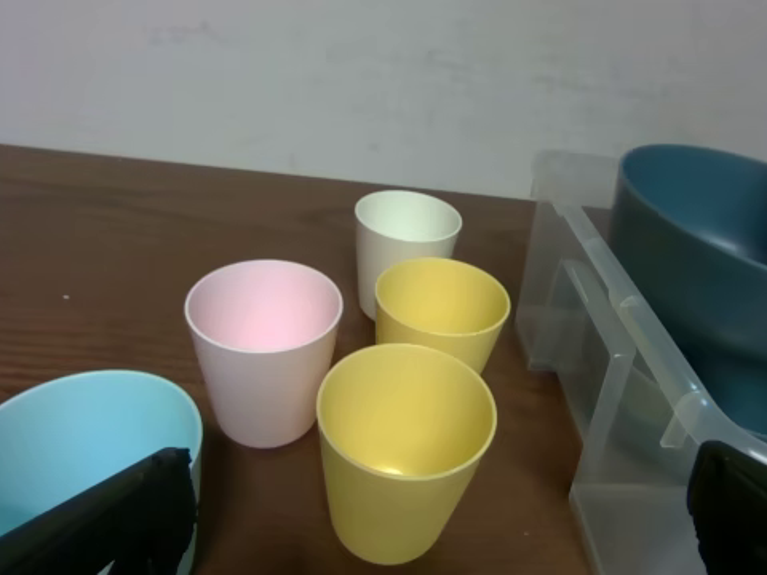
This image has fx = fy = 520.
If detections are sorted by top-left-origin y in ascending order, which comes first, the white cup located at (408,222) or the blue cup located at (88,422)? The white cup
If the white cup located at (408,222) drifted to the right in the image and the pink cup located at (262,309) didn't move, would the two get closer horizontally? No
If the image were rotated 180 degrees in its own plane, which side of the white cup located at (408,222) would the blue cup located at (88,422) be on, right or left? Right
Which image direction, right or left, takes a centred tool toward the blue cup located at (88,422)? Left
